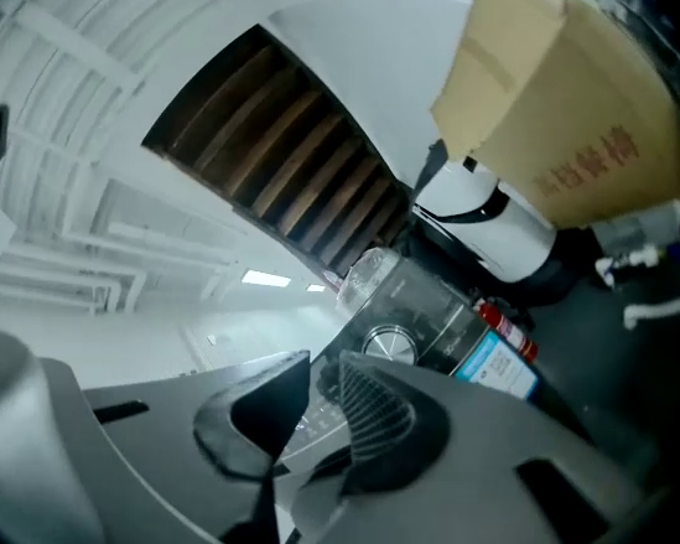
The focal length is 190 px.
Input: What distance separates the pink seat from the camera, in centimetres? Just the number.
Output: Pink seat not found.
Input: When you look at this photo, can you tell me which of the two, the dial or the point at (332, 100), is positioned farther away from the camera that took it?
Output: point at (332, 100)
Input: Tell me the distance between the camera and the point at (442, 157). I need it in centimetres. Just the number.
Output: 88.1
